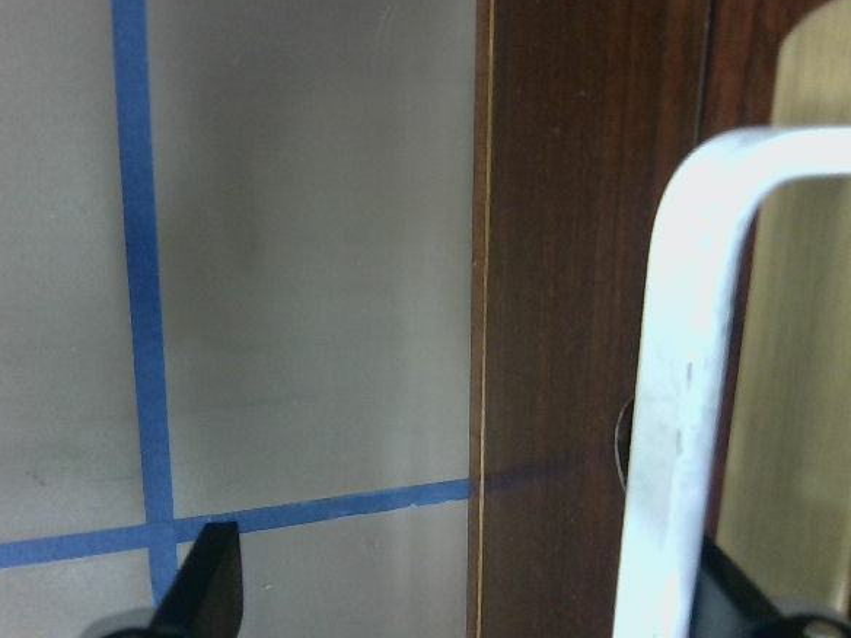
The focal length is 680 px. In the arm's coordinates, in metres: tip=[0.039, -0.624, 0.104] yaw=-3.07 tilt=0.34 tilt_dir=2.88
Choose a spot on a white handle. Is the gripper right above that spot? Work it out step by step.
White handle: pixel (713, 197)
Going straight down, the gripper lands at: (330, 379)
Offset right in the image ≈ 0.026 m
Offset up in the image ≈ 0.082 m
Image right, in the arm's axes = (cos(yaw), sin(yaw)) = (cos(-3.07), sin(-3.07)) = (-0.997, -0.072)
Image up, in the arm's axes = (-sin(yaw), cos(yaw)) = (0.072, -0.997)
Move = offset right × image right + offset up × image up = 0.026 × (-0.997, -0.072) + 0.082 × (0.072, -0.997) = (-0.020, -0.084) m
New position = tip + move = (0.039, -0.624) + (-0.020, -0.084) = (0.019, -0.708) m
Length of the move = √((-0.020)² + (-0.084)²) = 0.086 m
Lined up (within 0.02 m)? 0.086 ≥ 0.02, so no
